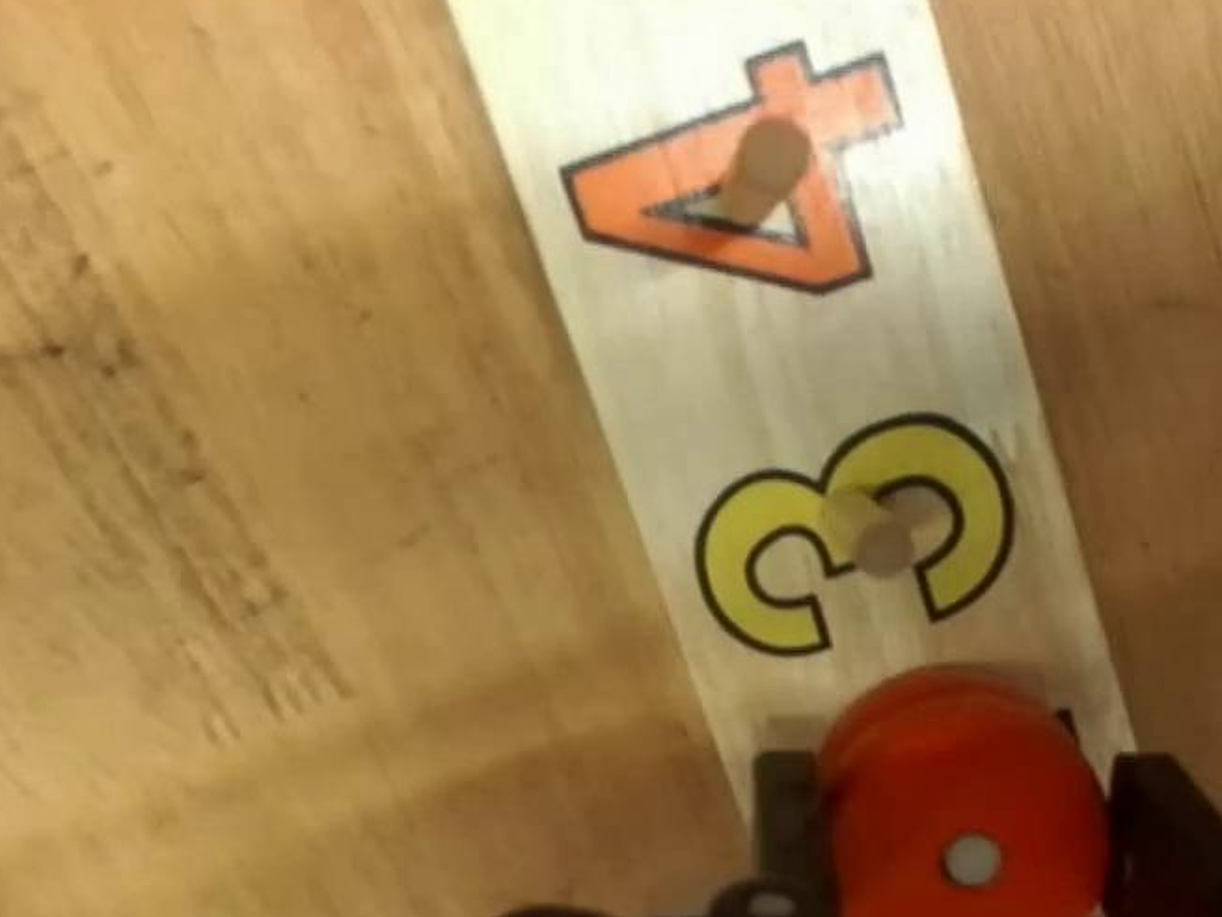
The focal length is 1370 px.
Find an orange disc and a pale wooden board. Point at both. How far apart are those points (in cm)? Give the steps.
Orange disc: pixel (962, 798), depth ≈ 16.5 cm
Pale wooden board: pixel (746, 369), depth ≈ 18.1 cm
Difference in the image plane ≈ 6.1 cm
Depth difference = 18.1 − 16.5 = 1.6 cm
Distance = √(difference in the image plane² + depth difference²) = √(6.1² + 1.6²) = 6.3 cm
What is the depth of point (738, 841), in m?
0.199
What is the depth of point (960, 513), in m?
0.186
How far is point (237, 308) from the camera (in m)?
0.179
